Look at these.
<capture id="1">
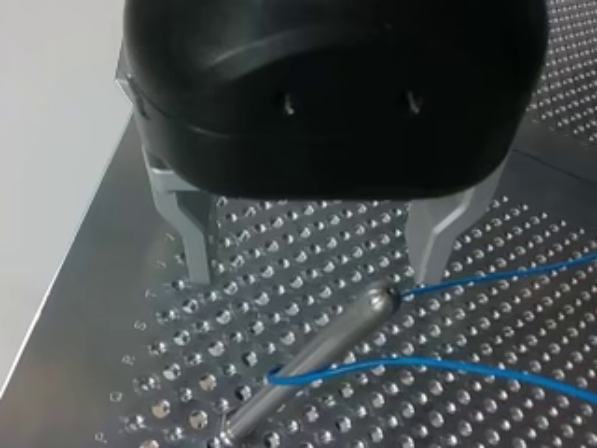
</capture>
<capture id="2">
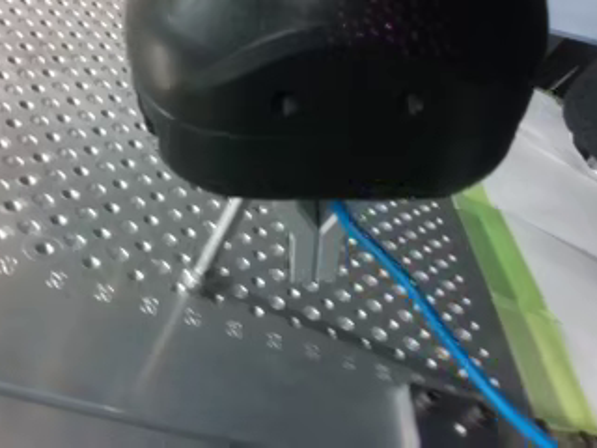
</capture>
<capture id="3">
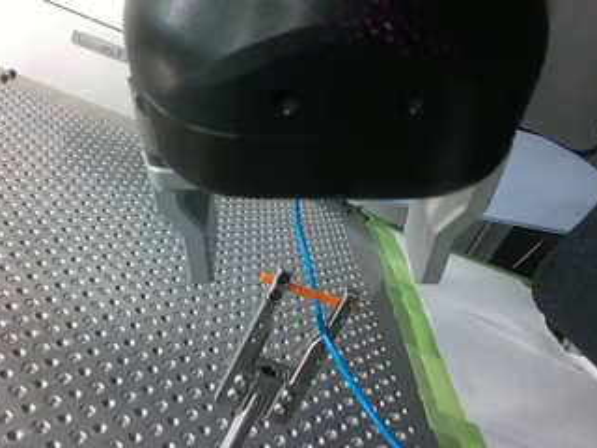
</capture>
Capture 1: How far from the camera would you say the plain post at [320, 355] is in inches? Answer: Around 7.8 in
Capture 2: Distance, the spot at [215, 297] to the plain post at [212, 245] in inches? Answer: Around 1.1 in
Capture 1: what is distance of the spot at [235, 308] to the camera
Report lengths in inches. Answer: Around 12.9 in
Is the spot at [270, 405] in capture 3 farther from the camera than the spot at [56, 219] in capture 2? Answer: No
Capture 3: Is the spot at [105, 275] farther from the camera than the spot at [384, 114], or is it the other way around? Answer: The spot at [105, 275]
